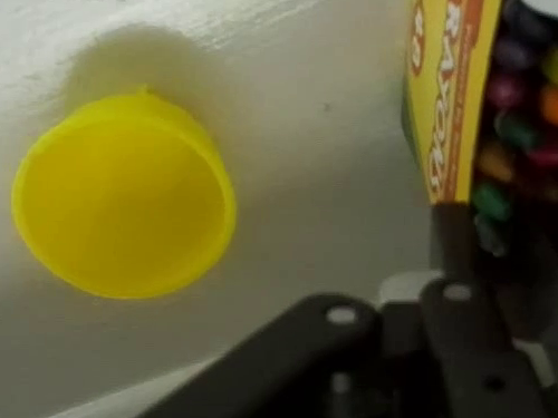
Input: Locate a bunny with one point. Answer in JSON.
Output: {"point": null}
